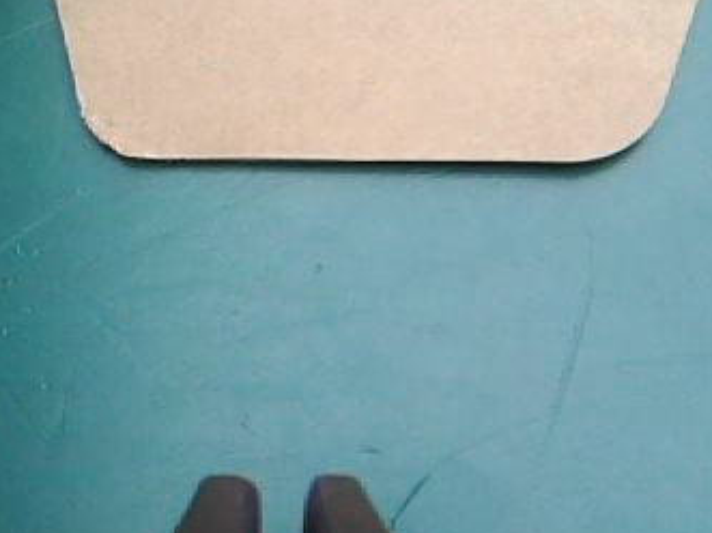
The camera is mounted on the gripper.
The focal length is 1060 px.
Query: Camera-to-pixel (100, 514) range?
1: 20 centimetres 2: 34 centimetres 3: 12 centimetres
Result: 1
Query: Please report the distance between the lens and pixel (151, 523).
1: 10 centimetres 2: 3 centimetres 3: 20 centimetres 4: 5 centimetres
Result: 3
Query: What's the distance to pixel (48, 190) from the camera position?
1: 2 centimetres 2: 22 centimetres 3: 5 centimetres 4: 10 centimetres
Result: 2
